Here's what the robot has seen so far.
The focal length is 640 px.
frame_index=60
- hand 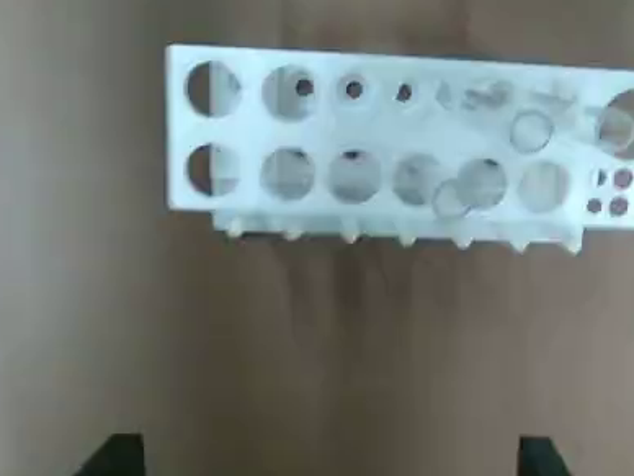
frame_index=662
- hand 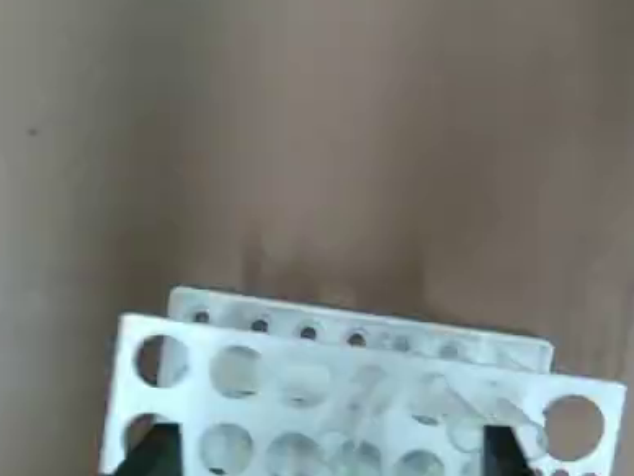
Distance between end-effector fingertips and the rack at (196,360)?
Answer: The rack at (196,360) is located 128 millimeters from the end effector's fingertips.
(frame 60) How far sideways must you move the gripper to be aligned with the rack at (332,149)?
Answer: For the fingers to line up with the rack at (332,149), the hand should shift 9 millimeters left.
